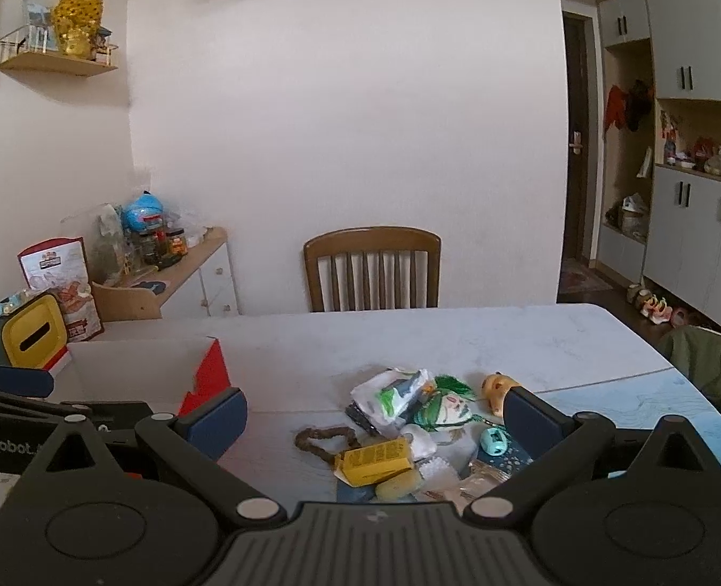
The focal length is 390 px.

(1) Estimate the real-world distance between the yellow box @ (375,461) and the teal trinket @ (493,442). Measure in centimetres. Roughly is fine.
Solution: 14 cm
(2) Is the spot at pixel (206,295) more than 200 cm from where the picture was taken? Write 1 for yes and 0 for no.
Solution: 0
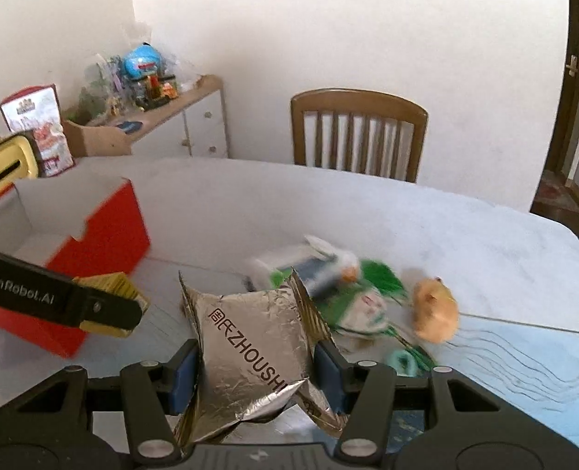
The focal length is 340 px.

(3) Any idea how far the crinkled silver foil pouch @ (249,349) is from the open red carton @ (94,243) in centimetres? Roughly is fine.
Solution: 30 cm
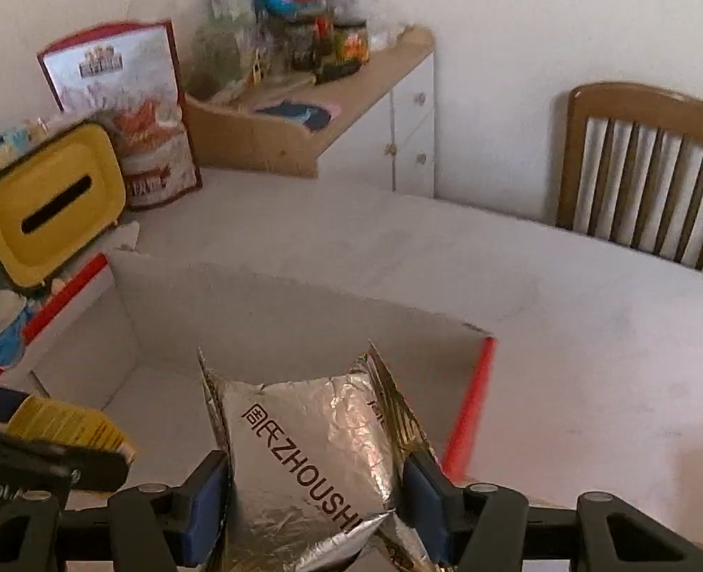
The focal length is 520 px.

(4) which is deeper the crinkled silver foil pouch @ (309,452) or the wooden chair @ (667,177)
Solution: the wooden chair
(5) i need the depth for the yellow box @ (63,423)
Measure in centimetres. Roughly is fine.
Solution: 20 cm
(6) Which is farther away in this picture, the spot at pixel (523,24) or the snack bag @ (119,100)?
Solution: the spot at pixel (523,24)
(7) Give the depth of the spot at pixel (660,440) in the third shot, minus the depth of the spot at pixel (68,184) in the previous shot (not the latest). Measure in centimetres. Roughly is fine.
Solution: -10 cm
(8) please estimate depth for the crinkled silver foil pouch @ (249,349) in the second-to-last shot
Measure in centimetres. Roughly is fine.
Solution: 12 cm
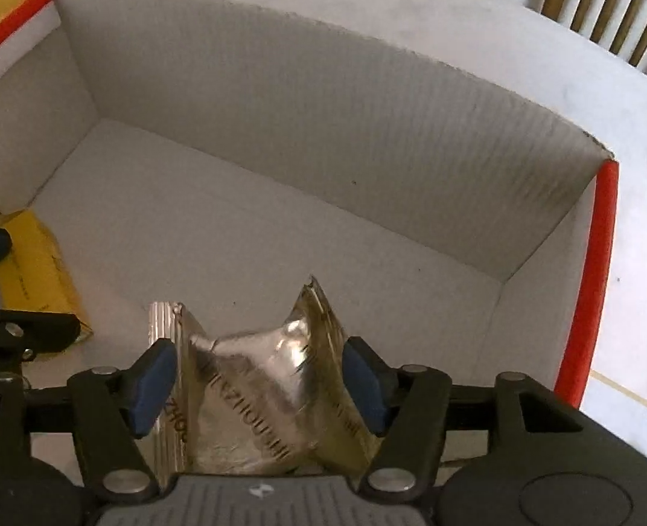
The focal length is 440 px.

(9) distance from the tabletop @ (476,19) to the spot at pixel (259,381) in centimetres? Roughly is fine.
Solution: 34 cm
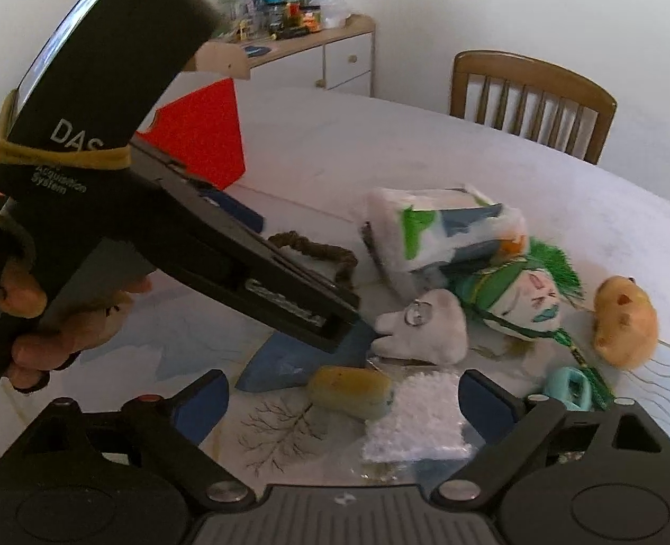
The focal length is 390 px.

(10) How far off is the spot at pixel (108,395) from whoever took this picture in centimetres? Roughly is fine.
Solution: 21 cm
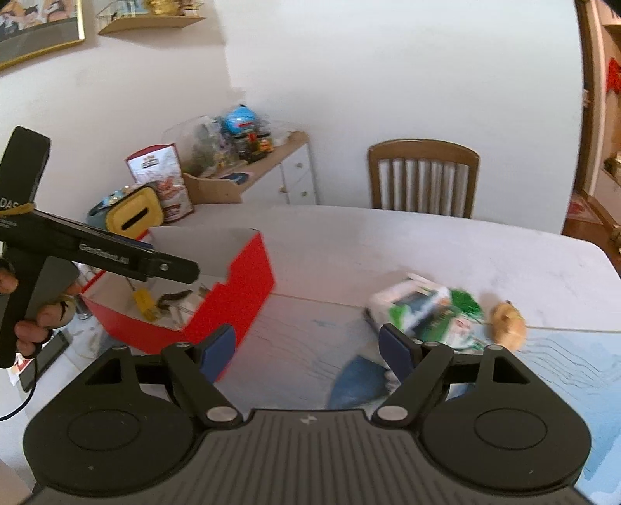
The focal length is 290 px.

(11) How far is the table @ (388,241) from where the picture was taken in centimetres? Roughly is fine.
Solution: 55 cm
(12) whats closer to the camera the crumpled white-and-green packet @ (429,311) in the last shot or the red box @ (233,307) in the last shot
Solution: the crumpled white-and-green packet
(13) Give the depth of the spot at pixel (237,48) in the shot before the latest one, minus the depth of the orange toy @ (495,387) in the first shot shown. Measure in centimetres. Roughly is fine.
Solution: 19 cm
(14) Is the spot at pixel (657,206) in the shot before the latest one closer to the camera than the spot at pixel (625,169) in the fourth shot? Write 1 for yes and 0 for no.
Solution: 0
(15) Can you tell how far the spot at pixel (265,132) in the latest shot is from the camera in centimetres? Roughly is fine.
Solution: 113 cm
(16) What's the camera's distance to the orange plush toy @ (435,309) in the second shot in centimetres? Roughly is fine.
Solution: 30 cm
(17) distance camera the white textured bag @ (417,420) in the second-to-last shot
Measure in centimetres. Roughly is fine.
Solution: 19 cm
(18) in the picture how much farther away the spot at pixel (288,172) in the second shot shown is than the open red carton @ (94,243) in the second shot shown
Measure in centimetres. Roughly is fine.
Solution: 28 cm
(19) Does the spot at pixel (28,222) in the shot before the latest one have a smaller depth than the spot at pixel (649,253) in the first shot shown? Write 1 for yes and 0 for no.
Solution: 1
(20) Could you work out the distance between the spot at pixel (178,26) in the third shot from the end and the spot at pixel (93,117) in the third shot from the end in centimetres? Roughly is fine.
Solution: 12 cm
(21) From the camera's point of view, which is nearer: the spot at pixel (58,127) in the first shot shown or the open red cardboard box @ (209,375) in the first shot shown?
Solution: the open red cardboard box @ (209,375) in the first shot shown
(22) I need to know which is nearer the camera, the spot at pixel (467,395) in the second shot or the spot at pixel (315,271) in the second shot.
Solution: the spot at pixel (467,395) in the second shot
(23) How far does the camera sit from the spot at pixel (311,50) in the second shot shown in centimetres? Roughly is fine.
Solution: 108 cm
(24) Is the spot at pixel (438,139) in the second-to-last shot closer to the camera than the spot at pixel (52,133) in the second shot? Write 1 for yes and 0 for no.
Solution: 1
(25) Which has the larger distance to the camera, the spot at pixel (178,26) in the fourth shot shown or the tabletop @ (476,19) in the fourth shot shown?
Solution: the tabletop @ (476,19) in the fourth shot shown
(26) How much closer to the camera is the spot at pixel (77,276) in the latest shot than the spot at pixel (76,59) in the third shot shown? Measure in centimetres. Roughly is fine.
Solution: 32 cm
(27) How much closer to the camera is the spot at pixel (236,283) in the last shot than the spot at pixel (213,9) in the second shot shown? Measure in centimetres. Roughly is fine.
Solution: 66 cm
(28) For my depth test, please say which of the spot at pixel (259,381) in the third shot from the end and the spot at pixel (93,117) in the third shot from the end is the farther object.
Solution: the spot at pixel (93,117) in the third shot from the end
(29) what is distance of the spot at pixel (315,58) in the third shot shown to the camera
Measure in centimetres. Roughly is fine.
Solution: 90 cm
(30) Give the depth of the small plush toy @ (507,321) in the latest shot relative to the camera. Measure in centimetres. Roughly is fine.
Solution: 30 cm
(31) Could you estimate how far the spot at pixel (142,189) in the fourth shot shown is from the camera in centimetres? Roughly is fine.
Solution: 24 cm
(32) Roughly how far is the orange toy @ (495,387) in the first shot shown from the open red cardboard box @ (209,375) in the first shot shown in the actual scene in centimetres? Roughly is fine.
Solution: 36 cm
